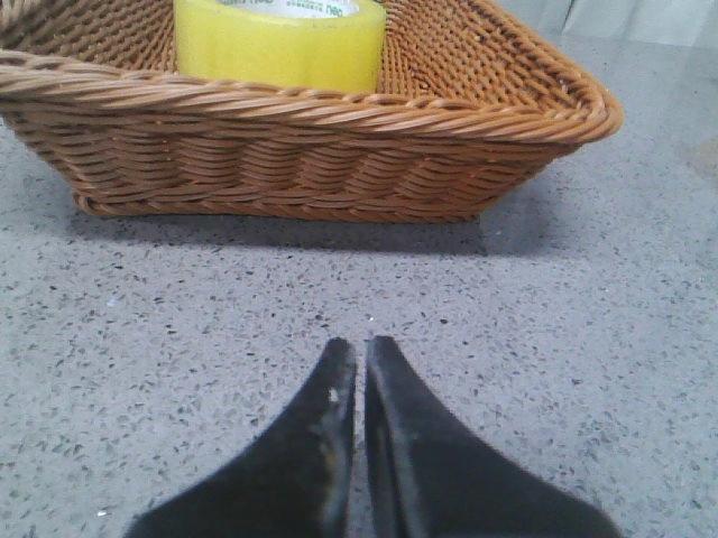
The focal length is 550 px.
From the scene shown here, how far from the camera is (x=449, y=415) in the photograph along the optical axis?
8.1cm

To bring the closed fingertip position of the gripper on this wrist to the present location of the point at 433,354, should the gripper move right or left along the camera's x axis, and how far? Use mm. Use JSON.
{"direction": "right", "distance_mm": 25}

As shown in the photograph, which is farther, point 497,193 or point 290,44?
point 290,44

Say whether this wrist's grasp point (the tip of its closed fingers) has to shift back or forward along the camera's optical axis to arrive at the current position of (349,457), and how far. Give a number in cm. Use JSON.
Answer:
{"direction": "back", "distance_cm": 4.9}

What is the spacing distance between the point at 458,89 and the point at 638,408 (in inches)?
8.07

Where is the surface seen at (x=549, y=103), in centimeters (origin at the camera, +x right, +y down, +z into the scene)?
(8.3, -6.3, 24.4)

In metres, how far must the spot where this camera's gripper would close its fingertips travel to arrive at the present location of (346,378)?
0.027

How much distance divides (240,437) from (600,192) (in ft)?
0.770

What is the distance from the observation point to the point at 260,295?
19.5 cm

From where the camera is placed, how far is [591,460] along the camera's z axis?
159 millimetres

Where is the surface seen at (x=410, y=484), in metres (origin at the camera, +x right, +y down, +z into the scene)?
(0.005, 0.026, 0.061)

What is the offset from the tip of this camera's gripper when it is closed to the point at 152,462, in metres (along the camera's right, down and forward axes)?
(-0.052, 0.021, 0.024)

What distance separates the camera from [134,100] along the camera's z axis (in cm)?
16.2

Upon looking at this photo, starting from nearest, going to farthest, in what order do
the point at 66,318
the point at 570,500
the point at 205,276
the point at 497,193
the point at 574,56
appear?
the point at 570,500 < the point at 66,318 < the point at 205,276 < the point at 497,193 < the point at 574,56

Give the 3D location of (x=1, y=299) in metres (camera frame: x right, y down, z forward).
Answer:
(-0.114, 0.017, 0.177)

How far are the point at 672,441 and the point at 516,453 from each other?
0.169 ft

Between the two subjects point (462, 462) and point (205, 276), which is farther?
point (205, 276)

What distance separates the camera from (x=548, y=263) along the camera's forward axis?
0.236 meters

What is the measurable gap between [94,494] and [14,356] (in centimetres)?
5.3

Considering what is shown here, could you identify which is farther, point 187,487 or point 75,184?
point 75,184

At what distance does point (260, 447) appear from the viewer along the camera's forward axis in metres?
0.070

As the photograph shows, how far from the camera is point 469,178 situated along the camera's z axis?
0.690 ft

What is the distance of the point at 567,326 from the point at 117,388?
0.501 ft

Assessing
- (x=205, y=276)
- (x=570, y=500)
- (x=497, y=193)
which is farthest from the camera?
(x=497, y=193)

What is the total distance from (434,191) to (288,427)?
154 mm

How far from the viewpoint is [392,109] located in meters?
0.177

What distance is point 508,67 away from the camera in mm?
285
